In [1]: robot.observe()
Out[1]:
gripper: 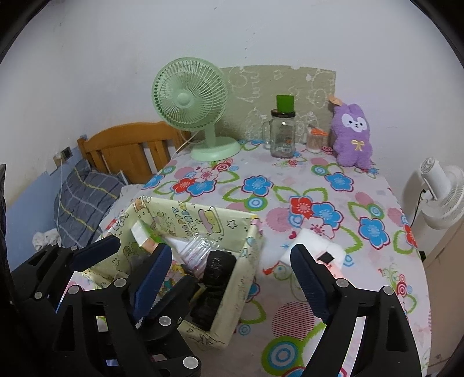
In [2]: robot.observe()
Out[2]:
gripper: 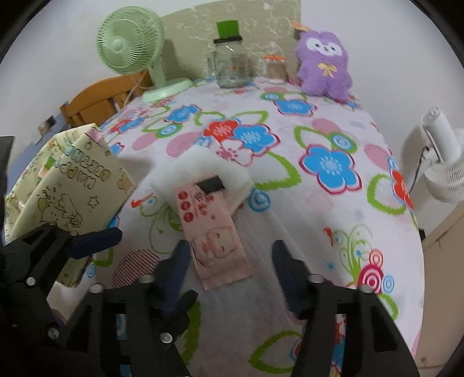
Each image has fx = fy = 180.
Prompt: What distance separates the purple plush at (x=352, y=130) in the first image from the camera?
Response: The camera is 16.0 inches from the purple plush at (x=352, y=130) in the first image.

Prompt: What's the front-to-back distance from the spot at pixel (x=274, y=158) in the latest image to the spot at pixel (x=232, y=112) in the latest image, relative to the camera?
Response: The spot at pixel (x=232, y=112) in the latest image is farther by 3.6 inches.

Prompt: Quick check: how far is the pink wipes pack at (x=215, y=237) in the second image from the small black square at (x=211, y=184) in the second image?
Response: Best guess: 1.8 inches.

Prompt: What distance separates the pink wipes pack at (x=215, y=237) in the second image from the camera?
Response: The pink wipes pack at (x=215, y=237) in the second image sits about 5.3 inches away.

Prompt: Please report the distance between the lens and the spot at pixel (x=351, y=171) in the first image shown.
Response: Its depth is about 16.7 inches.

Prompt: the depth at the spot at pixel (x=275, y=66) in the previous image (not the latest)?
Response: The camera is 17.8 inches from the spot at pixel (x=275, y=66) in the previous image (not the latest).

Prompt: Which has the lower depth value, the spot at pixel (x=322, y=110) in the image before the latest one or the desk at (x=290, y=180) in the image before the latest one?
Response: It looks like the desk at (x=290, y=180) in the image before the latest one is nearer.

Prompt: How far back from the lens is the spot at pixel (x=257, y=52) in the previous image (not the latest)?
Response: It's roughly 17.0 inches from the lens.

